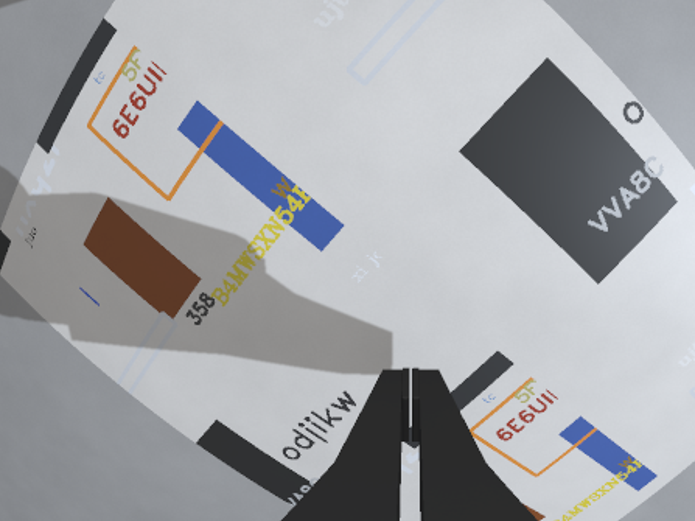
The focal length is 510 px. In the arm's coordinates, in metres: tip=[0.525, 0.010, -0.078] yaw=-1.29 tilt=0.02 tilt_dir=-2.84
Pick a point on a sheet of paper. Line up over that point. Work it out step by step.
Sheet of paper: pixel (384, 209)
Going straight down, the gripper lands at: (410, 362)
Offset right in the image ≈ -0.008 m
Offset up in the image ≈ 0.055 m
Image right, in the arm's axes = (cos(yaw), sin(yaw)) = (cos(-1.29), sin(-1.29)) = (0.277, -0.961)
Image up, in the arm's axes = (-sin(yaw), cos(yaw)) = (0.961, 0.277)
Move = offset right · image right + offset up · image up = -0.008 · (0.277, -0.961) + 0.055 · (0.961, 0.277) = (0.051, 0.023) m
New position = tip + move = (0.525, 0.010) + (0.051, 0.023) = (0.576, 0.033) m
Distance to move = √(0.051² + 0.023²) = 0.056 m
Lined up to begin with (within 0.02 m)? 0.056 ≥ 0.02, so no
